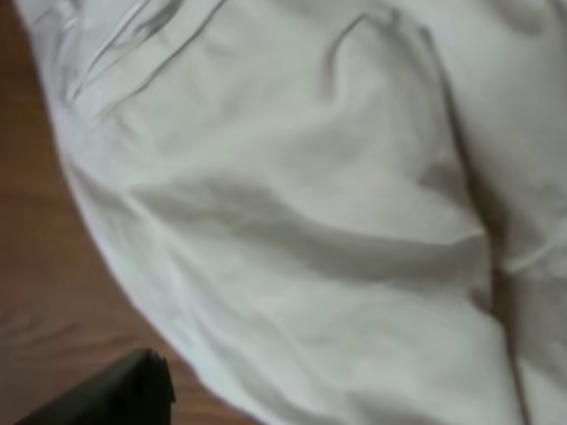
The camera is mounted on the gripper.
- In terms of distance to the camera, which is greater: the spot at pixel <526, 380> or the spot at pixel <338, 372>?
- the spot at pixel <338, 372>
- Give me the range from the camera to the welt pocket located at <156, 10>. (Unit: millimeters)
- 337 millimeters
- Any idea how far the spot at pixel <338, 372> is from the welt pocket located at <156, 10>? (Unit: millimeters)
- 219 millimeters
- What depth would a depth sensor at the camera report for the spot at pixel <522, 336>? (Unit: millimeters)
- 292 millimeters
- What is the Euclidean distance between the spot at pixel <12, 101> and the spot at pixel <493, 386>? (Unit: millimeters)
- 334 millimeters
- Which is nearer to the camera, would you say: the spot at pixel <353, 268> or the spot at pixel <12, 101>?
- the spot at pixel <353, 268>
